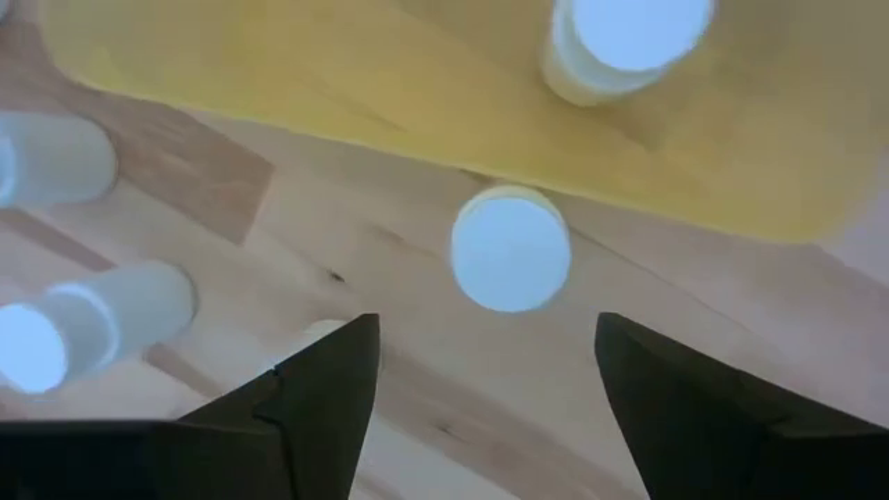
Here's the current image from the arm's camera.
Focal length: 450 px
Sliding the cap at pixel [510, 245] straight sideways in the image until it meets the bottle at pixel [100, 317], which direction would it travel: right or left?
left
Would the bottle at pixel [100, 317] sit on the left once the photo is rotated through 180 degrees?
no
